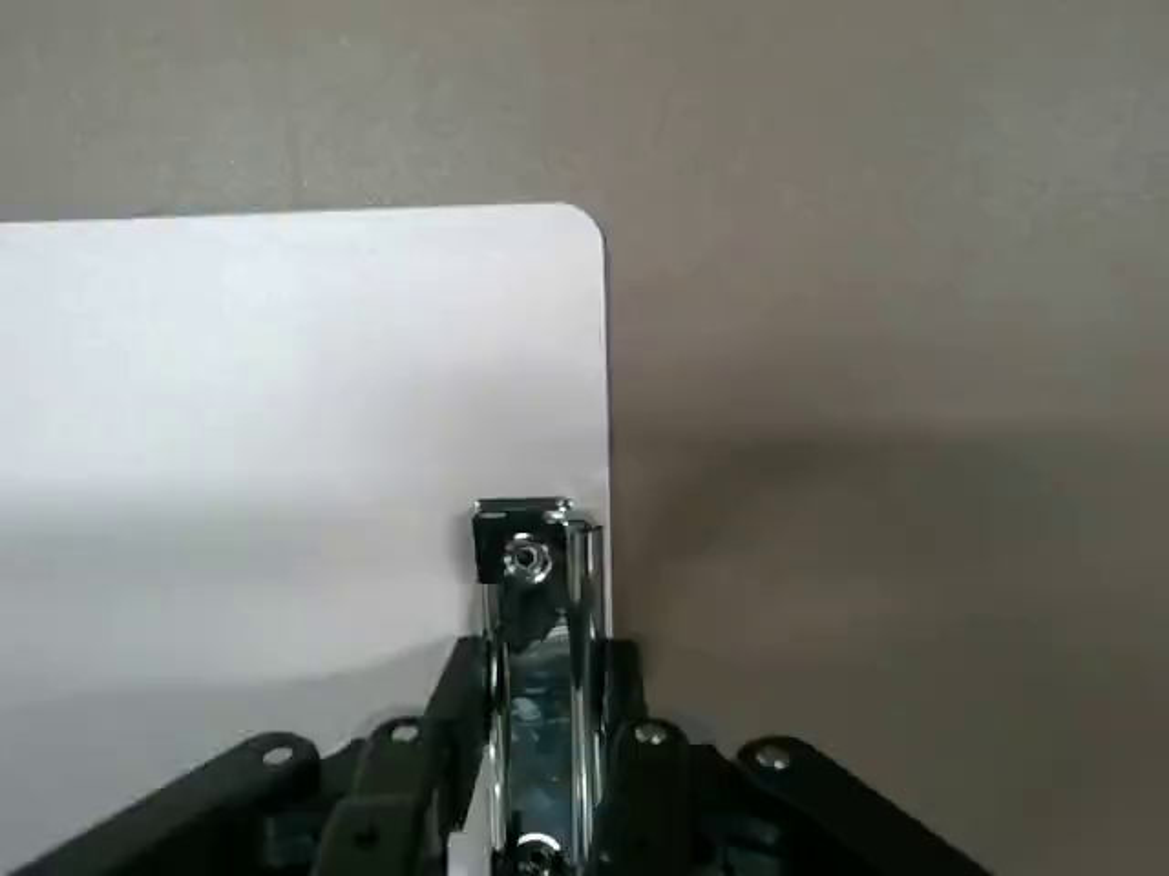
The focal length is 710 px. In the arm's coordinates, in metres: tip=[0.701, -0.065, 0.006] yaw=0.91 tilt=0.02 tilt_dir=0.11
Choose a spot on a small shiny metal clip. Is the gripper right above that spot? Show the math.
Small shiny metal clip: pixel (534, 603)
Going straight down, the gripper lands at: (550, 677)
Offset right in the picture ≈ -0.003 m
Offset up in the picture ≈ 0.020 m
Picture right, in the arm's axes = (cos(yaw), sin(yaw)) = (cos(0.91), sin(0.91)) = (0.614, 0.790)
Picture up, in the arm's axes = (-sin(yaw), cos(yaw)) = (-0.790, 0.614)
Move = offset right · picture right + offset up · picture up = -0.003 · (0.614, 0.790) + 0.020 · (-0.790, 0.614) = (-0.018, 0.010) m
Goal = tip + move = (0.701, -0.065) + (-0.018, 0.010) = (0.683, -0.055) m
Length of the move = √((-0.018)² + 0.010²) = 0.021 m
Lined up (within 0.02 m)? 0.021 ≥ 0.02, so no
